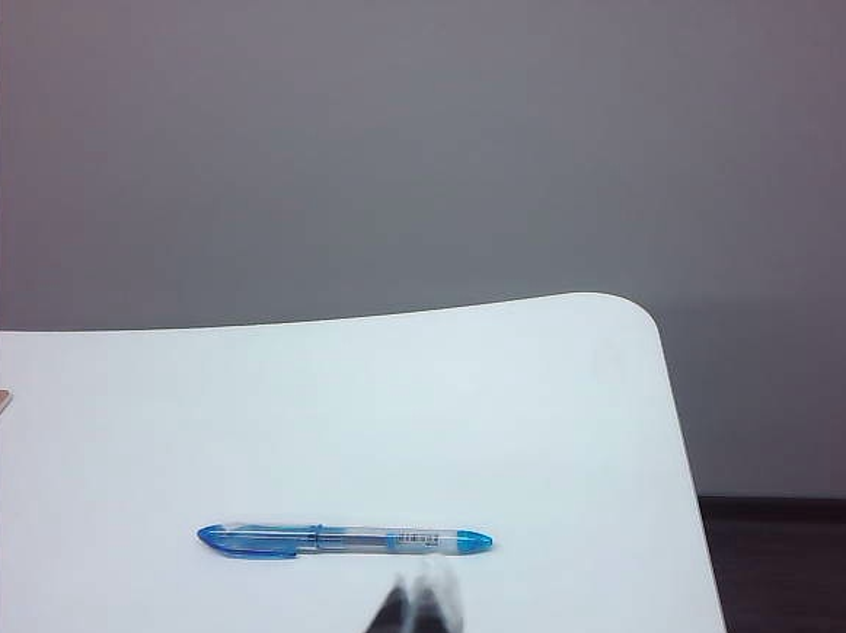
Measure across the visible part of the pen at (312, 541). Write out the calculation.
Actual size ≈ 15.0 cm
Edge pixels: (203, 541), (492, 541)
Apparent size = 492 - 203 = 289 px
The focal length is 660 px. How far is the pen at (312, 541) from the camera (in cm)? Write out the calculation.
Distance = focal length * actual size / apparent size = 660 * 15.0 / 289 = 34.3 cm
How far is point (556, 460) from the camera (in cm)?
36.1
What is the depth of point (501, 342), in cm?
44.6
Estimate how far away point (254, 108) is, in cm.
73.7
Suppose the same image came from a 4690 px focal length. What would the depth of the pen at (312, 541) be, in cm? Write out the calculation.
Distance = focal length * actual size / apparent size = 4690 * 15.0 / 289 = 243.4 cm
